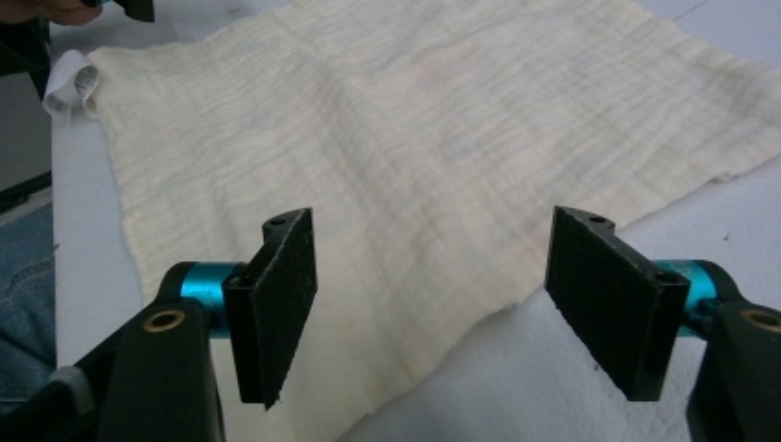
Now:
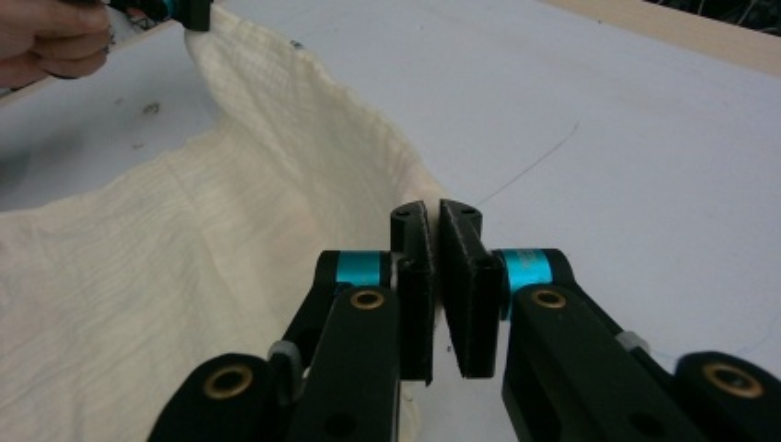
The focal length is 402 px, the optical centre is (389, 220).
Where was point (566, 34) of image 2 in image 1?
out of view
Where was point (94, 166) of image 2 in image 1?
[190, 24]
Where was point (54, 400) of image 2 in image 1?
[190, 198]
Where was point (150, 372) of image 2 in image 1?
[295, 174]
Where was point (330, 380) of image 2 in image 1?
on the gripper
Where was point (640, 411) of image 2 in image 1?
on the gripper
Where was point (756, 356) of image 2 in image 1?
out of view
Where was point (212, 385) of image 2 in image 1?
on the gripper
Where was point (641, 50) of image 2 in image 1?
out of view
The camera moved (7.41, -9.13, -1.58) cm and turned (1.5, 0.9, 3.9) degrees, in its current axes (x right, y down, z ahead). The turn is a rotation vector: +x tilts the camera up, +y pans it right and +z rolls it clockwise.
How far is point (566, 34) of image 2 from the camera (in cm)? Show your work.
In image 1: out of view, so can't triangulate
Depth by eye ≈ 31.7 cm
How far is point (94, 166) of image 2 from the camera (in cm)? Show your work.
In image 1: (190, 24)
Lens distortion: small
Corrected for the turn = (190, 24) rotated by (-1.5, -0.9, -3.9) degrees = (172, 49)
Parallax in y = 49 - 166 = -117 px
Pixels from centre = 49 - 220 = -171 px
Depth = (focal length × move down - pixels from centre × move ahead) / parallax = (402 × (-9.13) - (-171) × (-1.58)) / (-117) = (-3670.26 - 270.18) / (-117) = -3940.44 / (-117) = 33.7 cm
